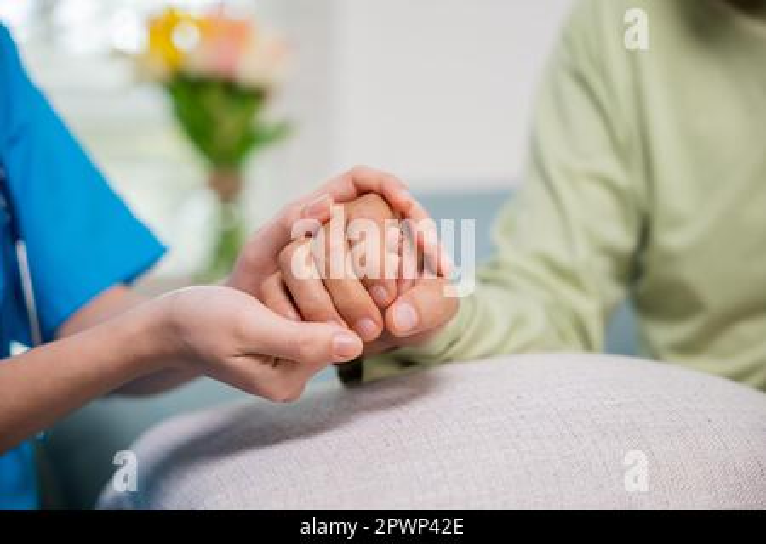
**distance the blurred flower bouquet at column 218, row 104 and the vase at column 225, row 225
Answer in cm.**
Straight-line distance, the blurred flower bouquet at column 218, row 104 to the vase at column 225, row 225: 21.1 centimeters.

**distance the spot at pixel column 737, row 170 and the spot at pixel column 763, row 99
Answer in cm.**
Straight-line distance, the spot at pixel column 737, row 170 to the spot at pixel column 763, row 99: 6.9 centimeters.

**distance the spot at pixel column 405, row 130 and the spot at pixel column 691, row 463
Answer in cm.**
Straight-line distance, the spot at pixel column 405, row 130 to the spot at pixel column 691, row 463: 146.7 centimeters.

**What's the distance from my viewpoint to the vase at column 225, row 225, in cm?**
From where the picture was taken, the vase at column 225, row 225 is about 224.3 centimeters away.

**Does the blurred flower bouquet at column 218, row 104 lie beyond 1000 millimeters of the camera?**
Yes

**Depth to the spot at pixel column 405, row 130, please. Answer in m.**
From the viewpoint of this photo, the spot at pixel column 405, row 130 is 2.367 meters away.

